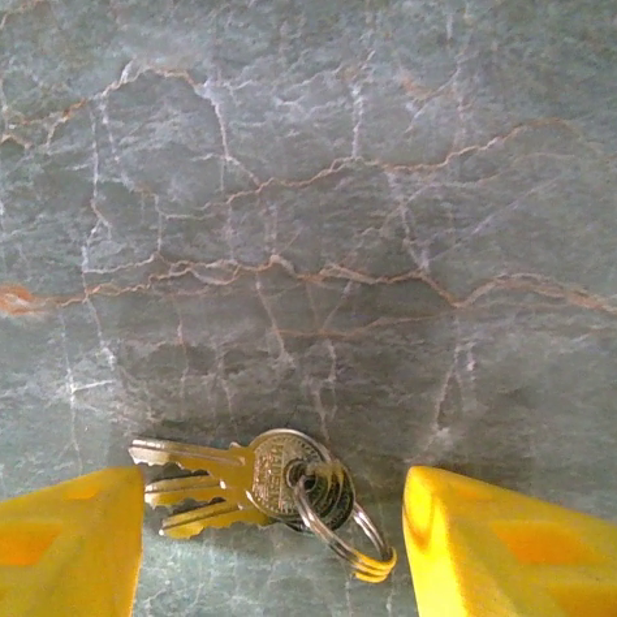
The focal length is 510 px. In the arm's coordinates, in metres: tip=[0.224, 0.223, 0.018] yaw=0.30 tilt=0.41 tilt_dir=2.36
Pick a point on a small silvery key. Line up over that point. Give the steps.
Small silvery key: pixel (284, 479)
Spot straight below the gripper: (279, 483)
Offset right in the picture ≈ 0.000 m
Offset up in the picture ≈ 0.001 m
Picture right, in the arm's axes = (cos(yaw), sin(yaw)) = (cos(0.30), sin(0.30)) = (0.955, 0.296)
Picture up, in the arm's axes = (-sin(yaw), cos(yaw)) = (-0.296, 0.955)
Move = offset right × picture right + offset up × picture up = 0.000 × (0.955, 0.296) + 0.001 × (-0.296, 0.955) = (0.000, 0.001) m
Target = tip + move = (0.224, 0.223) + (0.000, 0.001) = (0.224, 0.224) m
Length of the move = √(0.000² + 0.001²) = 0.001 m
Lined up before the move (within 0.02 m)? 0.001 < 0.02, so yes
